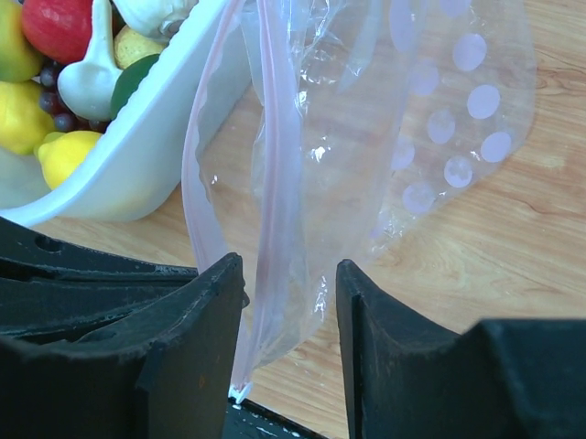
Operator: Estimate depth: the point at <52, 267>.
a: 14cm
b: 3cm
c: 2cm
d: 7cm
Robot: a
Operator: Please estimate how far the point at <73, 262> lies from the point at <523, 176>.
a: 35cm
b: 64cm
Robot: a
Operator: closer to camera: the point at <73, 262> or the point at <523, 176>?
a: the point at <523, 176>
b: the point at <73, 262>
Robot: b
